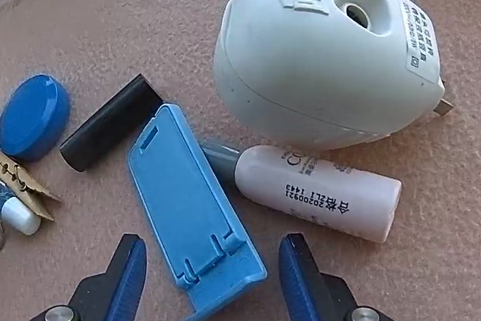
If a loop walks image rows from top to bottom, which of the small bottle located at (330, 195) or the blue round lid does it hit first?
[A] the small bottle
[B] the blue round lid

B

If a divider is placed between the blue round lid and the small bottle located at (330, 195), on which side of it in the image does the blue round lid end up, right or left?
[A] right
[B] left

B

Suppose the picture is shown in a mirror. Does the blue round lid then appear on the right?
[A] yes
[B] no

A

If the small bottle located at (330, 195) were nudged away from the picture's centre line, which way would it travel, left or right?
[A] right
[B] left

A

Suppose someone insists the small bottle located at (330, 195) is not farther from the camera than the blue round lid. Are they wrong or right?
[A] wrong
[B] right

B

If the rule is 'grab the small bottle located at (330, 195) unless it is closer to the camera than the blue round lid', should the small bottle located at (330, 195) be grabbed?
[A] no
[B] yes

A

